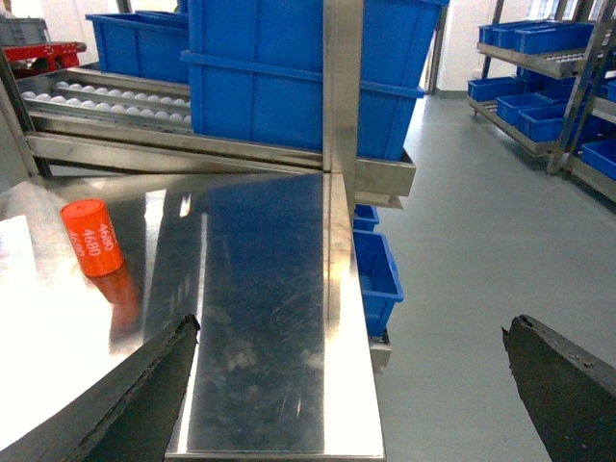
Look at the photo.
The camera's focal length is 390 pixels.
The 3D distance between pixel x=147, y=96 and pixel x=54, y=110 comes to 27.0 centimeters.
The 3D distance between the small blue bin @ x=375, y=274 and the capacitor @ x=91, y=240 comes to 99.3 centimeters.
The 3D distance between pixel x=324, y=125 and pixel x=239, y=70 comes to 21.0 centimeters.
